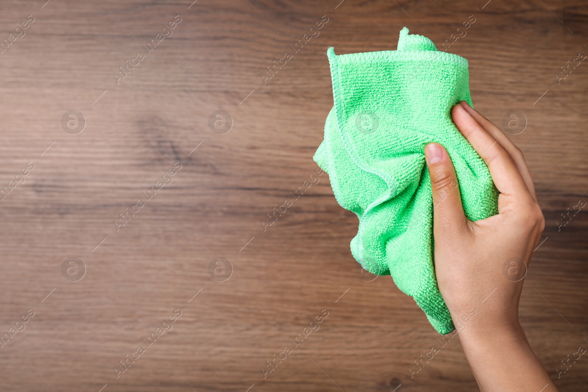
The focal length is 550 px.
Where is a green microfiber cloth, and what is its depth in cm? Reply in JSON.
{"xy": [395, 158], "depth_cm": 39.1}
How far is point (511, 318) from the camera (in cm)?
40.1
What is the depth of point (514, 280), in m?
0.39
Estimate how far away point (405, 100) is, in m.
0.39
